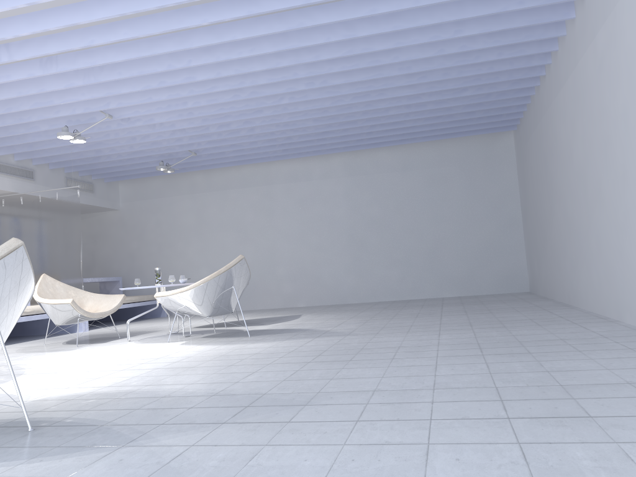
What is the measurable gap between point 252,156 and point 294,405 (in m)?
6.96

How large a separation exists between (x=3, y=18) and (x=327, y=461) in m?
4.17

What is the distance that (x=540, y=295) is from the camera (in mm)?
7552

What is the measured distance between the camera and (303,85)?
5753mm

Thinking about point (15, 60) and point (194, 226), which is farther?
point (194, 226)

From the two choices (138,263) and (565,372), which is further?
(138,263)

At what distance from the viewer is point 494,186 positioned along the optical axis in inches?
344

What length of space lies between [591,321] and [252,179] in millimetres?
6558

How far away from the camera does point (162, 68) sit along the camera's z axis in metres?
4.96

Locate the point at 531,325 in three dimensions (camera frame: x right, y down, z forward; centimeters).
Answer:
(166, 67, 426)

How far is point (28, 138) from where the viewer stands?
691 centimetres

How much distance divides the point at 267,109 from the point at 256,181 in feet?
10.3

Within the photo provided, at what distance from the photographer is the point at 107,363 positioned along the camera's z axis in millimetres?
3987

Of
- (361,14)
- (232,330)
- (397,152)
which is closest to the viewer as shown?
(361,14)

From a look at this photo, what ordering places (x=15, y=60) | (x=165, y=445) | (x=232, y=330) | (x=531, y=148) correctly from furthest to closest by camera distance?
(x=531, y=148)
(x=232, y=330)
(x=15, y=60)
(x=165, y=445)

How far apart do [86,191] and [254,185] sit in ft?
9.25

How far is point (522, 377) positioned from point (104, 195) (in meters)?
8.85

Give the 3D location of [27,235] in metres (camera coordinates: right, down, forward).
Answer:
(-4.04, -0.04, 7.66)

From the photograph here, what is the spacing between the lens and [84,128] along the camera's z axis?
6.73 metres

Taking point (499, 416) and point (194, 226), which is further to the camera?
point (194, 226)

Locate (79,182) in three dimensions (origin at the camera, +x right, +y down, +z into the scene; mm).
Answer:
(-3949, -919, 9107)

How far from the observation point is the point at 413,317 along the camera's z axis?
5.67 meters

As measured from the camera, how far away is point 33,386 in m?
3.21
